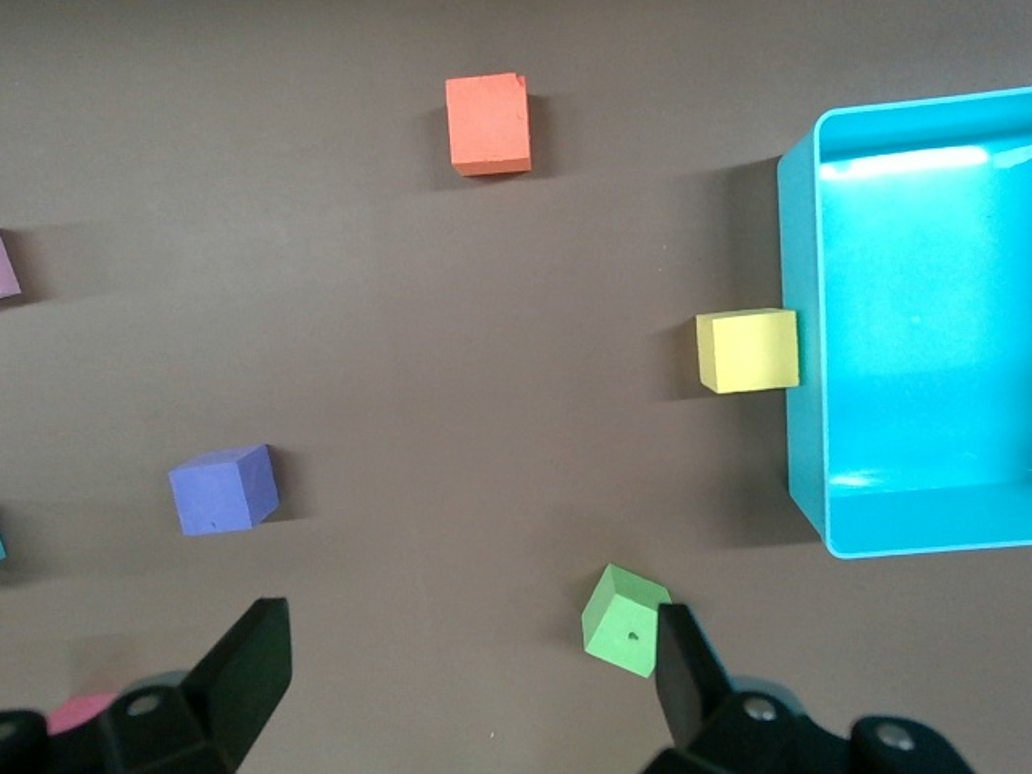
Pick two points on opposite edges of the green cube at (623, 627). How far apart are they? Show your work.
Physical span ≈ 7.6 cm
Endpoints: (609, 661), (644, 580)
Apparent span = sqrt((644 - 609)^2 + (661 - 580)^2) = 88 px
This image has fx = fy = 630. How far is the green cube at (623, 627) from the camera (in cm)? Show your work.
Distance = focal length * physical span / apparent span = 630 * 7.6 / 88 = 54.4 cm
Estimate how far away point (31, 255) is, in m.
0.559
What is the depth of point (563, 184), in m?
0.524
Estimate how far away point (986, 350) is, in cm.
52.5
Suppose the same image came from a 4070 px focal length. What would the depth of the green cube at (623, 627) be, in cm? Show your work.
Distance = focal length * physical span / apparent span = 4070 * 7.6 / 88 = 351.5 cm
